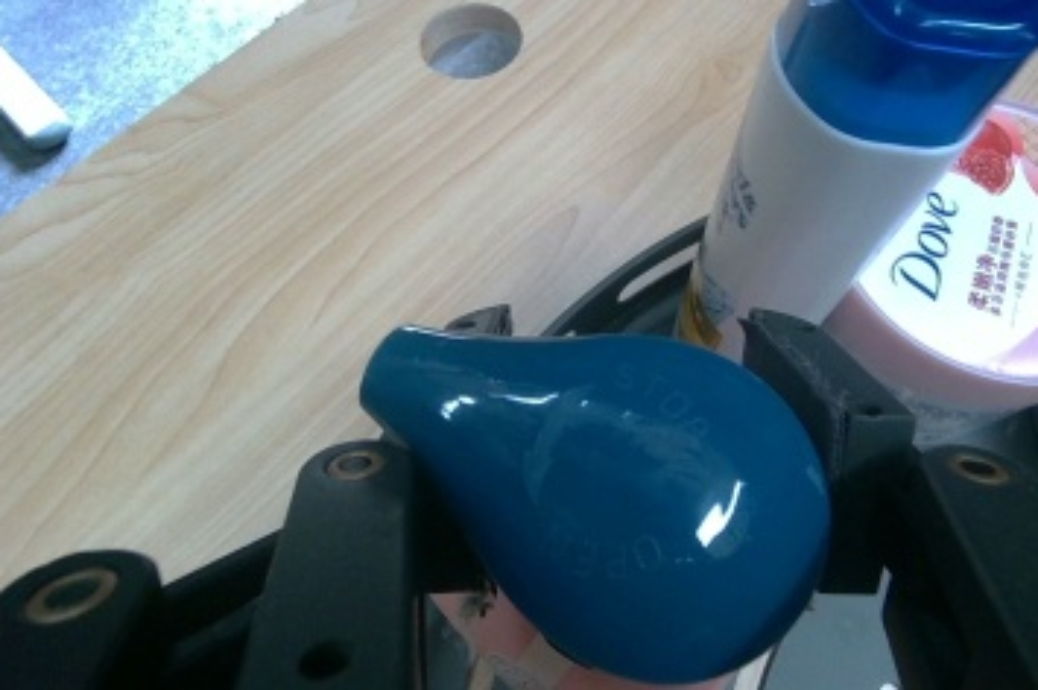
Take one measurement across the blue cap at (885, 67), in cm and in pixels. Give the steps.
True size: about 3.3 cm
Endpoints: (782, 67), (1018, 67)
Size in the image = 1018 - 782 = 236 px
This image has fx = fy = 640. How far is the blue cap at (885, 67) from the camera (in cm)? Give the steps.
Depth = focal length * true size / size in the image = 640 * 3.3 / 236 = 8.9 cm
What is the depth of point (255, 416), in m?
0.24
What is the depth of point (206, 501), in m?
0.22
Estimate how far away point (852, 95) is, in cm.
9.3
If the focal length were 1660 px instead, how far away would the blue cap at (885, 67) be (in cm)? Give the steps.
Depth = focal length * true size / size in the image = 1660 * 3.3 / 236 = 23.2 cm
